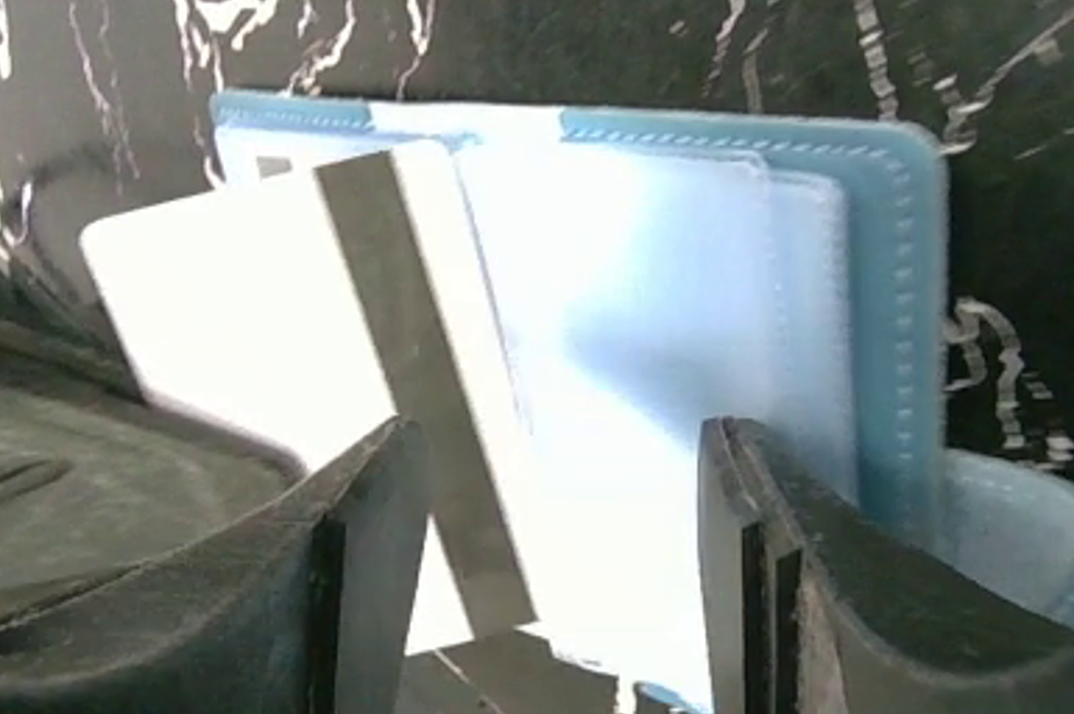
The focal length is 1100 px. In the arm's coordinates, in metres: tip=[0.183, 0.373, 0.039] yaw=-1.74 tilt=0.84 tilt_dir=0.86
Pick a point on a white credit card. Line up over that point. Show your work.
White credit card: pixel (299, 308)
Where the gripper would land: (637, 391)
Gap right in the picture ≈ -0.044 m
Gap up in the picture ≈ 0.008 m
Picture right, in the arm's axes = (cos(yaw), sin(yaw)) = (cos(-1.74), sin(-1.74)) = (-0.168, -0.986)
Picture up, in the arm's axes = (-sin(yaw), cos(yaw)) = (0.986, -0.168)
Move = gap right * picture right + gap up * picture up = -0.044 * (-0.168, -0.986) + 0.008 * (0.986, -0.168) = (0.015, 0.042) m
Target = tip + move = (0.183, 0.373) + (0.015, 0.042) = (0.198, 0.415) m
Distance to move = sqrt(0.015^2 + 0.042^2) = 0.045 m
Lined up already (within 0.02 m)? 0.045 >= 0.02, so no
